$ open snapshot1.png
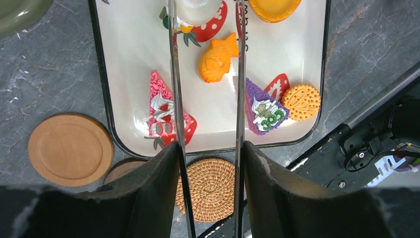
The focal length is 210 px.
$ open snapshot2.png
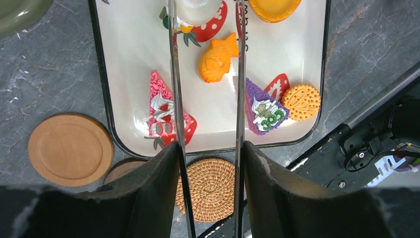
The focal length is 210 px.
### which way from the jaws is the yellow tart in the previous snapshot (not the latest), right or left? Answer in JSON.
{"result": "right"}

